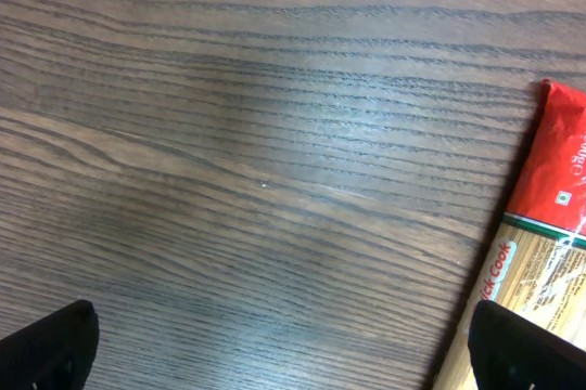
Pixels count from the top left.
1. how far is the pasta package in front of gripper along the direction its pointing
The pasta package is 0.062 m ahead.
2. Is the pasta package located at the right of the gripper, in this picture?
Yep
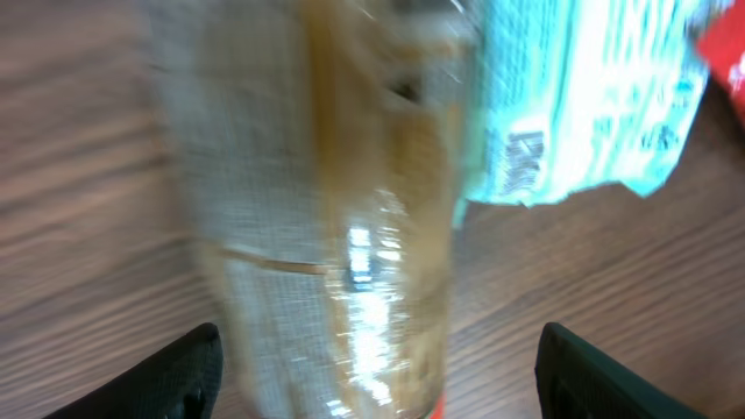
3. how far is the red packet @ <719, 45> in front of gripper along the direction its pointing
The red packet @ <719, 45> is 0.041 m ahead.
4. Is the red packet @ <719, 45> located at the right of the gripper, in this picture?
Yep
